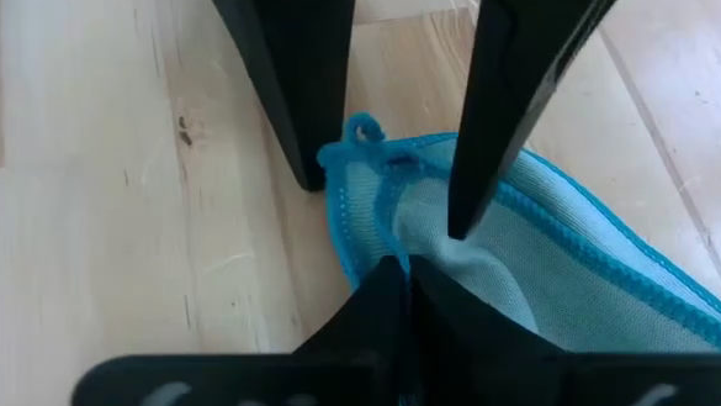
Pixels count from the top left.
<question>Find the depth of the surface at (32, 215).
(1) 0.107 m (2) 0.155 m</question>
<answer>1</answer>
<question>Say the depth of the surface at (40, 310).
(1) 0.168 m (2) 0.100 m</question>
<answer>2</answer>
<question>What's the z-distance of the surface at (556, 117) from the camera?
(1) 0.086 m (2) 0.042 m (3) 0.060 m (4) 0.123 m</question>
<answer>4</answer>
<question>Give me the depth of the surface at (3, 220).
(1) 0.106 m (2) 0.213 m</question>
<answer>1</answer>
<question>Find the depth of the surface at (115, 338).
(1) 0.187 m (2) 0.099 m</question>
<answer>2</answer>
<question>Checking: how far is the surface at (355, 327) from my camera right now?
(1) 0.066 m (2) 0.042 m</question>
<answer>1</answer>
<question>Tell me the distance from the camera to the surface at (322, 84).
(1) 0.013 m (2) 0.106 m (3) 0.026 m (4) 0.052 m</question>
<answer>2</answer>
